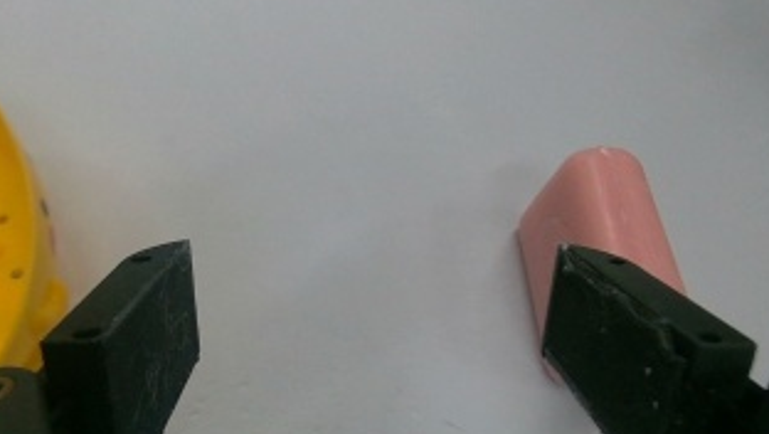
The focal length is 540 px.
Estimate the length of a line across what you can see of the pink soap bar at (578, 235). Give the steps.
Physical span ~ 5.2 cm
Edge pixels: (524, 251), (657, 214)
Span in the image = sqrt((657 - 524)**2 + (251 - 214)**2) = 138 px
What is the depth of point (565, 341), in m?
0.10
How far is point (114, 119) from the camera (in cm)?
24.2
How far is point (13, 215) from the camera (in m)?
0.19
